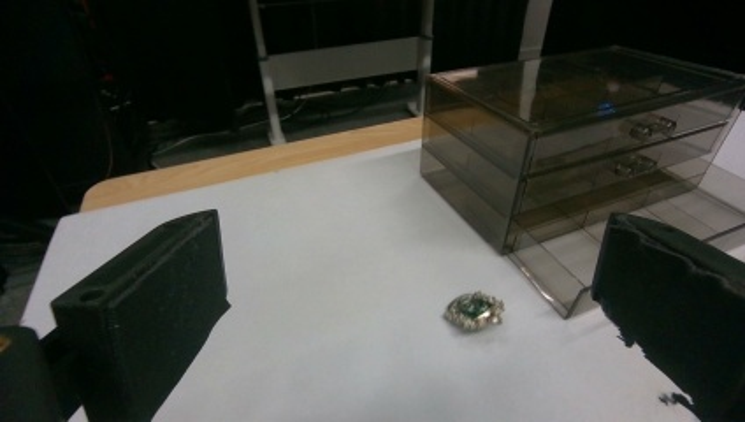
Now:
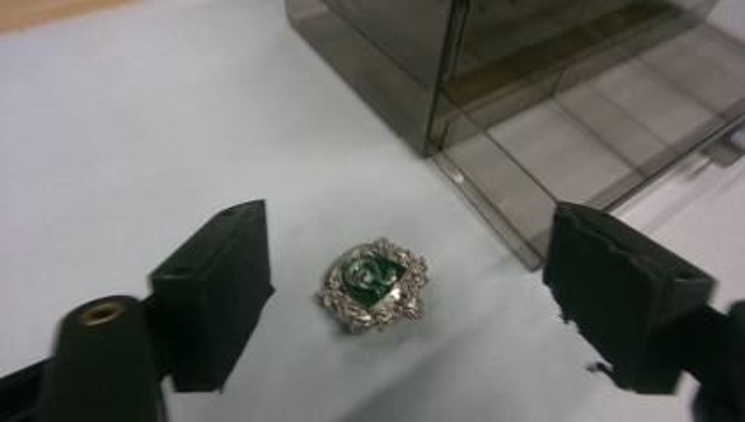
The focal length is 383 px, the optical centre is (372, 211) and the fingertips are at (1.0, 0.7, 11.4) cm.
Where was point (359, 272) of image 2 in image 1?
[467, 304]
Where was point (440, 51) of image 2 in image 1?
[513, 195]
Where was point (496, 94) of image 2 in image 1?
[547, 222]
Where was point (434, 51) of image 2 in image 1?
[510, 196]
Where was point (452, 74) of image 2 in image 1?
[519, 211]
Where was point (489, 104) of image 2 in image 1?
[542, 227]
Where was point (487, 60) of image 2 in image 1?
[542, 203]
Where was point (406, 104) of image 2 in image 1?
[492, 225]
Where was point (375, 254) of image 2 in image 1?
[475, 297]
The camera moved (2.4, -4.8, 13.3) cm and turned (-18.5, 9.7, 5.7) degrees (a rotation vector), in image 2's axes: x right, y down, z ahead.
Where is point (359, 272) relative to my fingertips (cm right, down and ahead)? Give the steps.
In image 1: (467, 304)
Lens distortion: small
Without the rotation = (467, 304) rotated by (18.5, -9.7, -5.7) degrees = (401, 171)
Shift in y = 171 - 272 = -101 px
Pixels from centre = 171 - 211 = -40 px
Depth = (focal length * move down - pixels from centre * move ahead) / shift = (383 * (-4.8) - (-40) * 13.3) / (-101) = (-1838.4 - (-532)) / (-101) = -1306.4 / (-101) = 12.9 cm
Right of the camera = (x - centre x) * depth / focal length = (359 - 372) * 12.9 / 383 = -0.4 cm
Down from the camera = (y - centre y) * depth / focal length = (272 - 211) * 12.9 / 383 = 2.1 cm
Offset = (right, down, depth) - fingertips = (-0.4, 2.1, 12.9) - (1.0, 0.7, 11.4) = (-1.4, 1.4, 1.5) cm
Between the fingers? maybe
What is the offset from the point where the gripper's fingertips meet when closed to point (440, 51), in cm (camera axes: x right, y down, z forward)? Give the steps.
In image 1: (513, 195)
Lens distortion: small
Without the rotation = (513, 195) rotated by (18.5, -9.7, -5.7) degrees = (441, 57)
Shift in y = 57 - 51 = 6 px, too small to triangulate
Estimated depth: about 13.0 cm
Right of the camera = (x - centre x) * depth / focal length = (440 - 372) * 13.0 / 383 = 2.3 cm
Down from the camera = (y - centre y) * depth / focal length = (51 - 211) * 13.0 / 383 = -5.4 cm
Offset = (right, down, depth) - fingertips = (2.3, -5.4, 13.0) - (1.0, 0.7, 11.4) = (1.3, -6.1, 1.6) cm
Between the fingers? no
